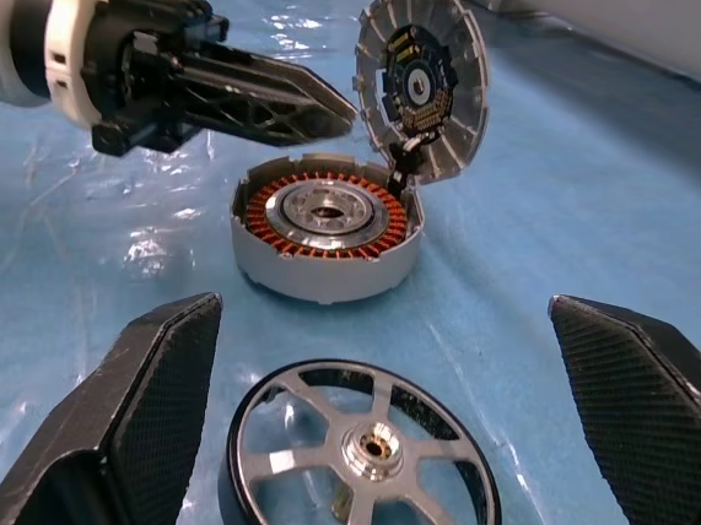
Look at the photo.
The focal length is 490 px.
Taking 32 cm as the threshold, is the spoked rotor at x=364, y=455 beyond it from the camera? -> No
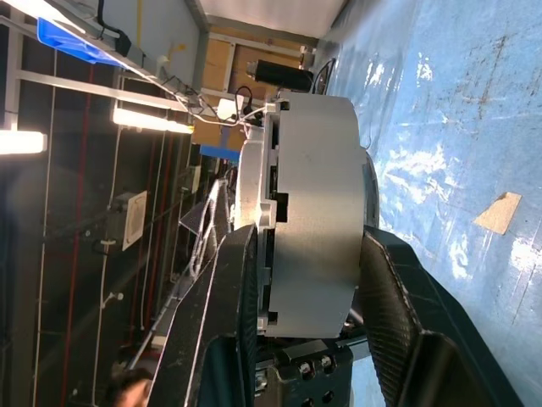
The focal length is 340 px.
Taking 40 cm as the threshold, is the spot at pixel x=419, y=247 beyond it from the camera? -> No
